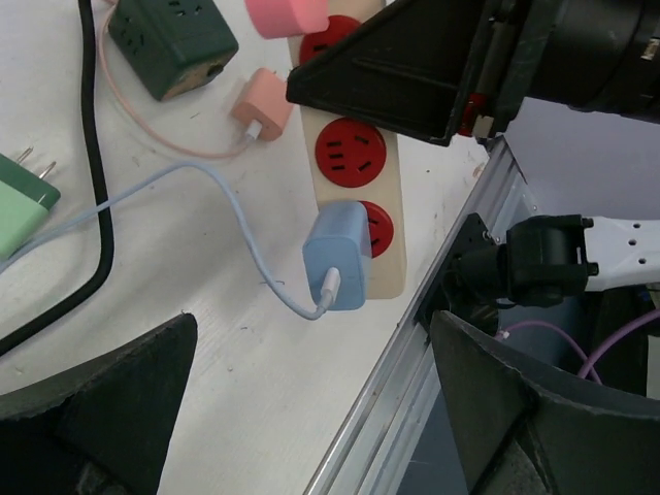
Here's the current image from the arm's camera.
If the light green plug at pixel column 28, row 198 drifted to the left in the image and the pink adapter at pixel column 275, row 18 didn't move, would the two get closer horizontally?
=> no
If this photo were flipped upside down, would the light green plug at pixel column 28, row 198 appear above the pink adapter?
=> yes
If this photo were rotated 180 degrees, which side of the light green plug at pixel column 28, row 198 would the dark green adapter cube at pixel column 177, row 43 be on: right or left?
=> left
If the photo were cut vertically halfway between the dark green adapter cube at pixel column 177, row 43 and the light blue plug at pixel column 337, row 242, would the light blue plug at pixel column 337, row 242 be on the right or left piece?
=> right
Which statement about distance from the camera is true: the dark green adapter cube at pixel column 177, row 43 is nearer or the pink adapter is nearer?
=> the pink adapter is nearer
